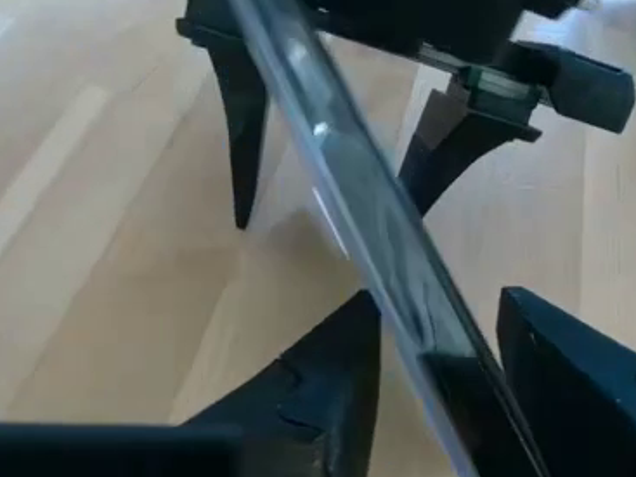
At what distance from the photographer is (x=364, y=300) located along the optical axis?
9.8cm

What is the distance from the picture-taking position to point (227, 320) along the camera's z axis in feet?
0.687

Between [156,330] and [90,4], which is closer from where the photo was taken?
[156,330]

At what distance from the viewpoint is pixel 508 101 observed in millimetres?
198

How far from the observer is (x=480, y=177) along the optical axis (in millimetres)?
256

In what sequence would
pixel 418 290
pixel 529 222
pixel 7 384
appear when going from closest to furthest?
1. pixel 418 290
2. pixel 7 384
3. pixel 529 222

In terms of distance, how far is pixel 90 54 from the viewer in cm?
26.7

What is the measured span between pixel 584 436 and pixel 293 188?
0.609ft

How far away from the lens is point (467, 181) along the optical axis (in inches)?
9.98

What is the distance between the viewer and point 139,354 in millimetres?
199

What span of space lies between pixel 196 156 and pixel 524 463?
20.1 cm

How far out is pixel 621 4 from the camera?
0.339 m

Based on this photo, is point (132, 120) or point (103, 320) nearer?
point (103, 320)

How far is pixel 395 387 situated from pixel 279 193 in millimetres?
93

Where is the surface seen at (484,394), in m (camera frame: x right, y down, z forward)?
(0.022, 0.020, 0.073)

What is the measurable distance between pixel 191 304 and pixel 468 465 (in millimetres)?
153

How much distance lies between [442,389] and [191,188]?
0.594 ft

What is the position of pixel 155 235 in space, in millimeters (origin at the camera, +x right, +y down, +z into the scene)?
(-62, -2, 224)

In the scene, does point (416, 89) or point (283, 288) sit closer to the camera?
point (283, 288)

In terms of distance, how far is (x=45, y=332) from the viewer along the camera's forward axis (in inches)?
7.88

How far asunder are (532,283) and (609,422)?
18.0 cm

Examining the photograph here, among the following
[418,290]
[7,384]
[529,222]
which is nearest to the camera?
[418,290]

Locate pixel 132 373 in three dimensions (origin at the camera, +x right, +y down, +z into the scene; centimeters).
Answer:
(-6.2, 4.5, 19.6)
